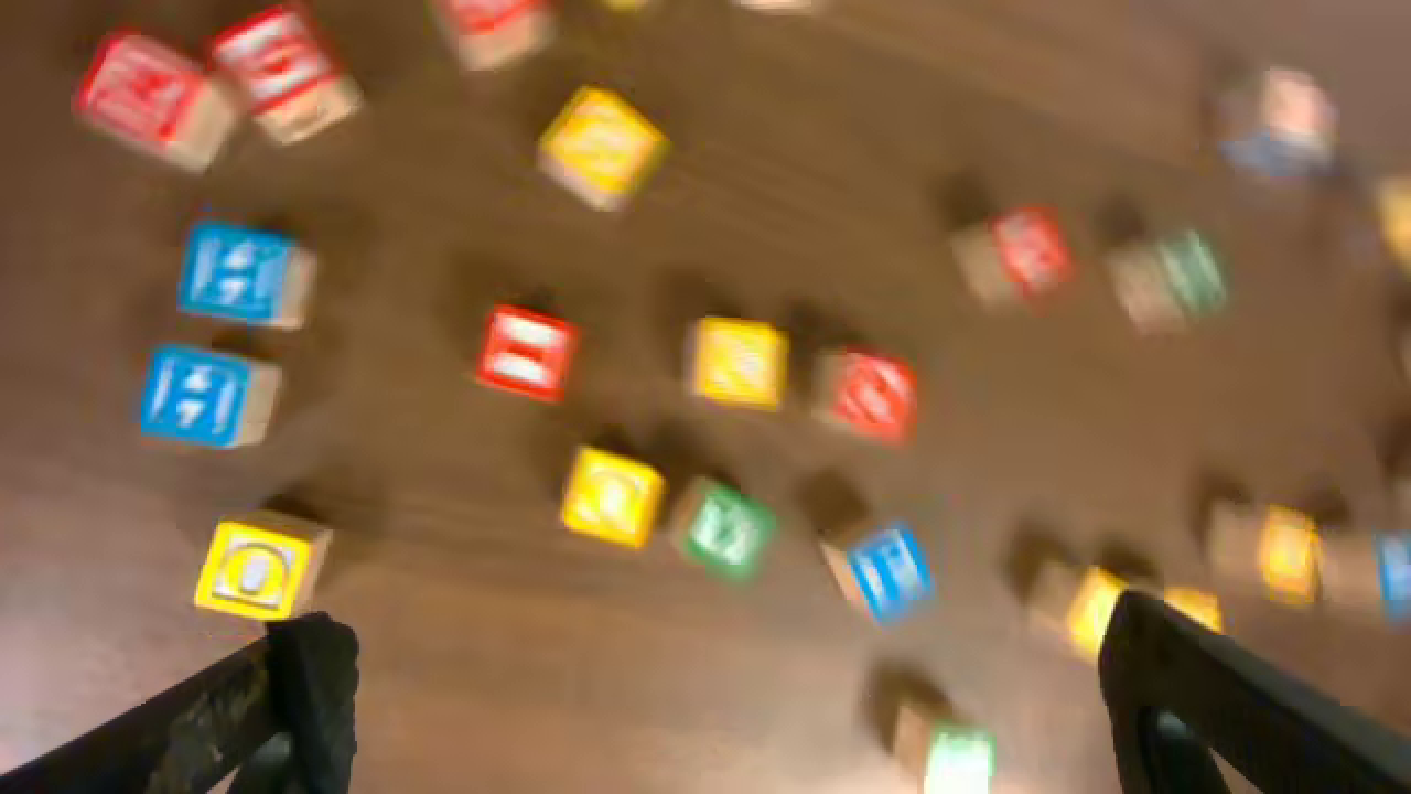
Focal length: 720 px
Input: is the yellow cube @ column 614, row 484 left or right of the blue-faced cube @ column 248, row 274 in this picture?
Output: Right
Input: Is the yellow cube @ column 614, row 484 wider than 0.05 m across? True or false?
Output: False
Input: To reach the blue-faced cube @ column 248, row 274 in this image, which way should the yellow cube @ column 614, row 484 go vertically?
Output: Up
